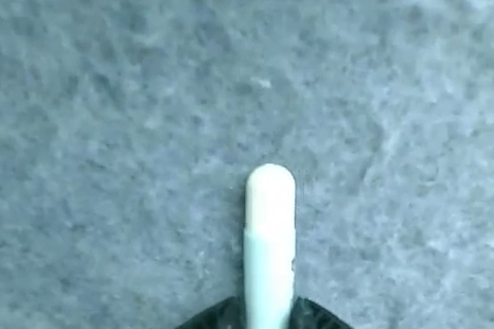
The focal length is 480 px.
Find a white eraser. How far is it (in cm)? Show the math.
Pixel: (271, 188)
Edges: (270, 163), (270, 232)
Size in the image = 232 - 163 = 69 px
Real size ≈ 1.6 cm
Depth = focal length × real size / size in the image = 480 × 1.6 / 69 = 11.1 cm
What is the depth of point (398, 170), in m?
0.111
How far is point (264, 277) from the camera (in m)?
0.115
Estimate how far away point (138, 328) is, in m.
0.126
